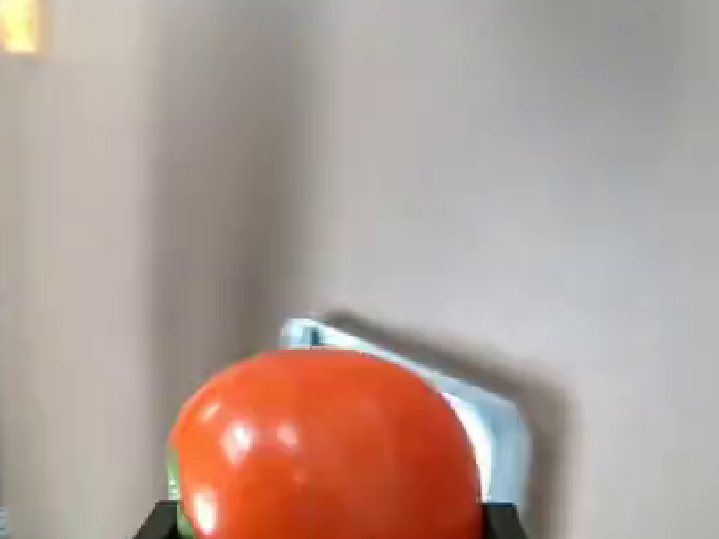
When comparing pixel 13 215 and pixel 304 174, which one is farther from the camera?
pixel 13 215

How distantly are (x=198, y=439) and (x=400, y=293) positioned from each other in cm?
29.4

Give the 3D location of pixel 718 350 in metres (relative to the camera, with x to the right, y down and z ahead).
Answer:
(0.144, 0.033, 0.271)

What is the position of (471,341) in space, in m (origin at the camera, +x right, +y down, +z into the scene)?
(0.062, 0.040, 0.377)

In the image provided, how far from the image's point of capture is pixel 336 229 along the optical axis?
46.9cm

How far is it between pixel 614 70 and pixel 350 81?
190 mm

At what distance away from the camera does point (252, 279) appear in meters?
0.56

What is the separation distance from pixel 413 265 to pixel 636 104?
16.2 cm

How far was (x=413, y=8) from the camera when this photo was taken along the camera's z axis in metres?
0.40

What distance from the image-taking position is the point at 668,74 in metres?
0.28

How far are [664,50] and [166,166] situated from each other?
507 millimetres

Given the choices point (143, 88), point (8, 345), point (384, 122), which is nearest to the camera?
point (384, 122)

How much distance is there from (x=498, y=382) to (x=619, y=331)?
0.260ft

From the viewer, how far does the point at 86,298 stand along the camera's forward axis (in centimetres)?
91.4

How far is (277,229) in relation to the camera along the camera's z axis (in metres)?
0.53

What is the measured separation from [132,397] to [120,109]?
0.33 metres

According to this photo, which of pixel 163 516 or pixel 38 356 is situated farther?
pixel 38 356

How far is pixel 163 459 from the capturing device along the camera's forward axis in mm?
742

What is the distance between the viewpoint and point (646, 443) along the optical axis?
0.30 metres

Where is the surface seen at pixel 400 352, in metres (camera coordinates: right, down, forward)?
(0.025, 0.051, 0.425)

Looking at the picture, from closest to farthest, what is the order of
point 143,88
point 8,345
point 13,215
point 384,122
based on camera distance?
1. point 384,122
2. point 143,88
3. point 13,215
4. point 8,345

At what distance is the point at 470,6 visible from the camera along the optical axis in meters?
0.36

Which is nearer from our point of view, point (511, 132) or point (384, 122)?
point (511, 132)
